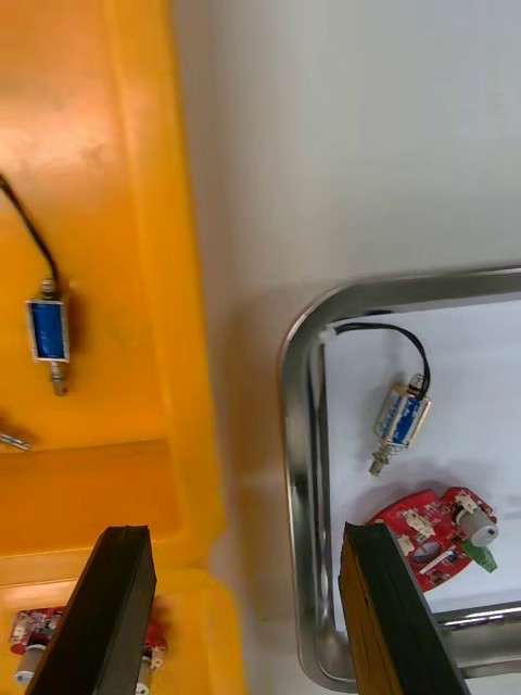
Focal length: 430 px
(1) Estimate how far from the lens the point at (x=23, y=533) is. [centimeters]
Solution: 17.2 centimeters.
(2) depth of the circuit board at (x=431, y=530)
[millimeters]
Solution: 234 millimeters.
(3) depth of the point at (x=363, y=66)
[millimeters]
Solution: 177 millimeters.
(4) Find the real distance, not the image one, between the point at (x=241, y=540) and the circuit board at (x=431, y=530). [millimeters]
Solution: 108 millimeters.
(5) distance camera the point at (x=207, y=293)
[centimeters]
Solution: 20.3 centimeters.
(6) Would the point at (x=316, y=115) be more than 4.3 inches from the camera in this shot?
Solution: Yes.
